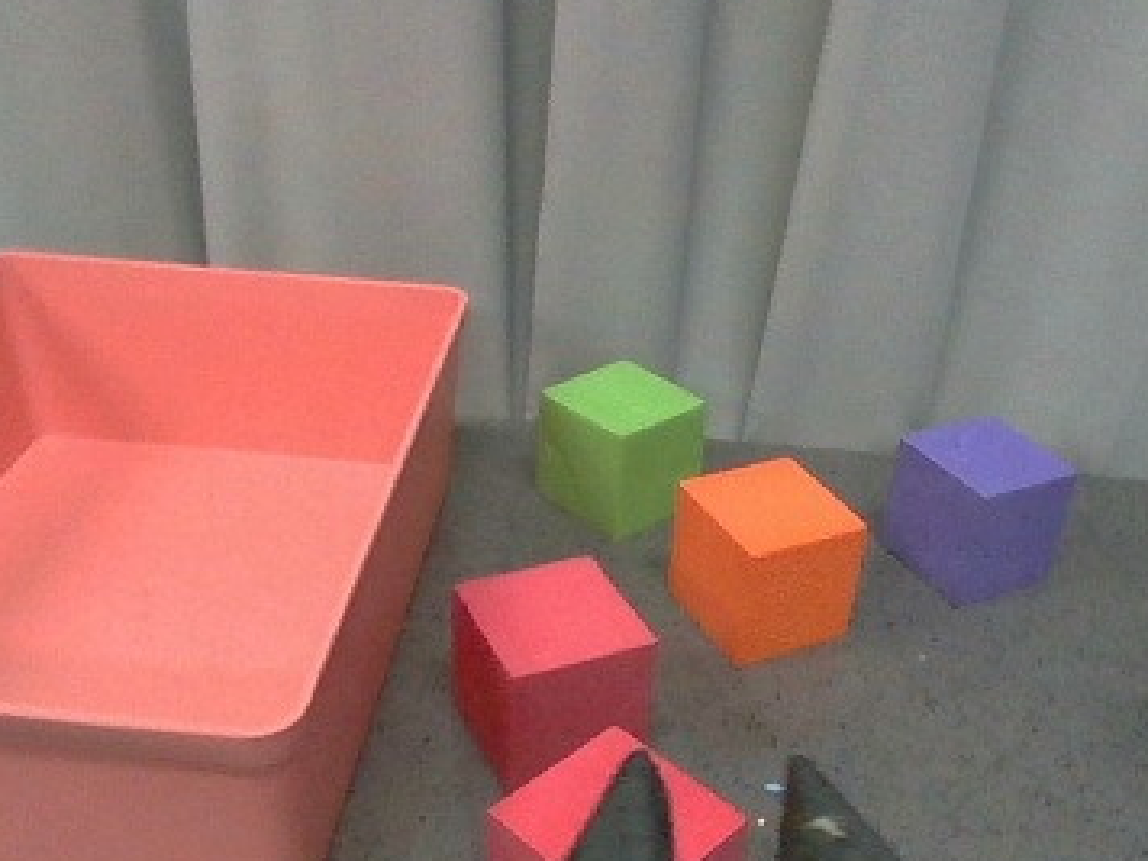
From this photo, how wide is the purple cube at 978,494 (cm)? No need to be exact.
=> The real-world width of the purple cube at 978,494 is close to 8 centimeters.
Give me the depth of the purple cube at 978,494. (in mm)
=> From the lens, the purple cube at 978,494 is about 577 millimeters away.
